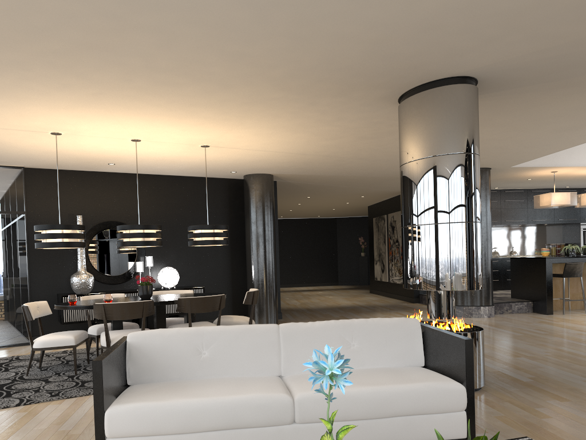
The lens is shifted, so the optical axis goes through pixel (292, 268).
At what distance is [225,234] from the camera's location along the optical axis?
21.7ft

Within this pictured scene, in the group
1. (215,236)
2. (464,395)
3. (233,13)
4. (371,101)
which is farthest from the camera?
(215,236)

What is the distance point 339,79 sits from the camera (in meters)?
4.33

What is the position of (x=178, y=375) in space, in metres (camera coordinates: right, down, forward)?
(-0.71, 0.67, 3.15)

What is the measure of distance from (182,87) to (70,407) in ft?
9.62

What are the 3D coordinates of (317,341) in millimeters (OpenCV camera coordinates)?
(161, 471, 3274)

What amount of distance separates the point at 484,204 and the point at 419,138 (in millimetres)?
5212

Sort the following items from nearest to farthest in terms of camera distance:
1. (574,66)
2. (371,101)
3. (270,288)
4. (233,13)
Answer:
(233,13), (574,66), (371,101), (270,288)

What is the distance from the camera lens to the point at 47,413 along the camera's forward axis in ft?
13.8

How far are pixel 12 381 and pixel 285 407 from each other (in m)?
3.98

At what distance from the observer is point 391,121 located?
5766mm

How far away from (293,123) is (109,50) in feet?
8.18

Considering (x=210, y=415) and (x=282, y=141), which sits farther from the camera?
(x=282, y=141)

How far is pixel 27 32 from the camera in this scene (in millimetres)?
3266

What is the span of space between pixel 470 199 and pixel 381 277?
407 inches

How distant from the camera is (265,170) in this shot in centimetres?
874

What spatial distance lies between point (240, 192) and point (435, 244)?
18.7 feet

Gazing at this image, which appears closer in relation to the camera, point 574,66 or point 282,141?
point 574,66

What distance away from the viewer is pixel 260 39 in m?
3.47

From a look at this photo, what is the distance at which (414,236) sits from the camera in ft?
15.3

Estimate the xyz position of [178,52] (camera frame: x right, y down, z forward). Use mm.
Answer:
(-825, -1560, 3651)

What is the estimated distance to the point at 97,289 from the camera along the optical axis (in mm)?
8315

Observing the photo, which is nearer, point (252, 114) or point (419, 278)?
point (419, 278)
